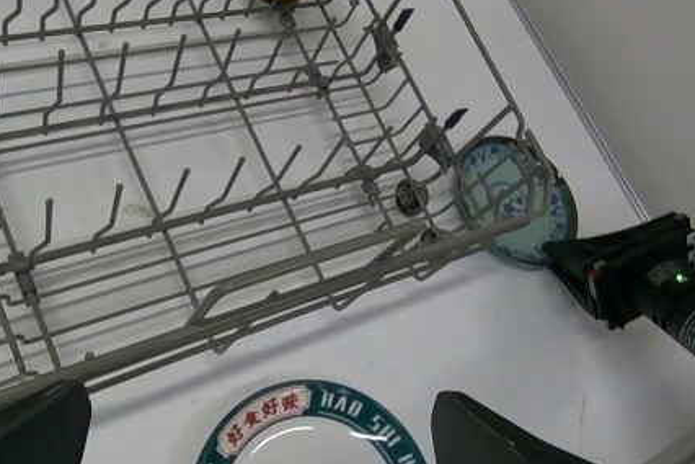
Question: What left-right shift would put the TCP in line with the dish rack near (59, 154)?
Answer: Left 6.8 inches

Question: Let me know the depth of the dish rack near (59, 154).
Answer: 19.8 inches

